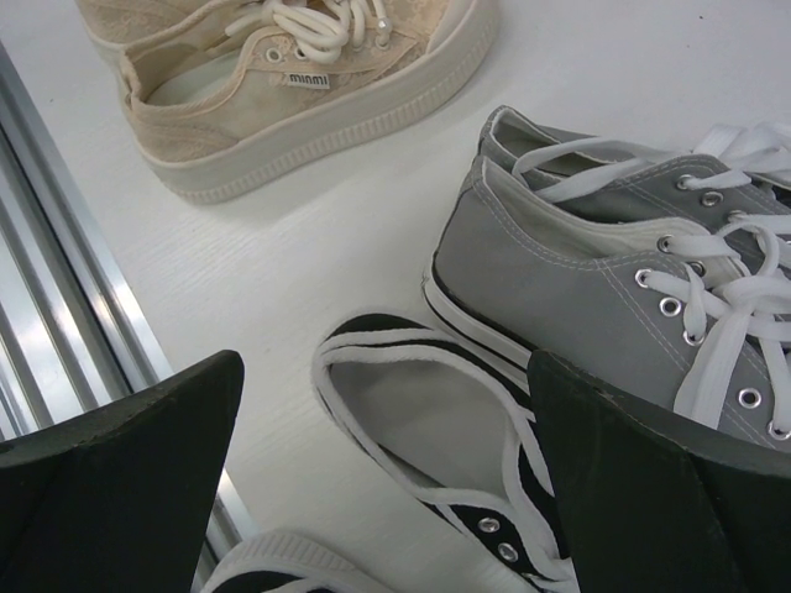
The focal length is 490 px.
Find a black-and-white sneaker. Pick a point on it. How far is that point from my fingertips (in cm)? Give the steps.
Where the fingertips would meet: pixel (383, 366), depth ≈ 14.9 cm
Black-and-white sneaker: pixel (435, 414), depth ≈ 27.5 cm
Forward = object depth - fingertip depth = 27.5 - 14.9 = 12.6 cm
Right of the fingertips ≈ 2.7 cm
Down from the fingertips ≈ 4.5 cm
Total distance = √(forward² + right² + down²) = √(12.6² + 2.7² + 4.5²) = 13.6 cm
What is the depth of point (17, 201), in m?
0.342
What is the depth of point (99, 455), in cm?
7.8
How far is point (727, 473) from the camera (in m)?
0.064
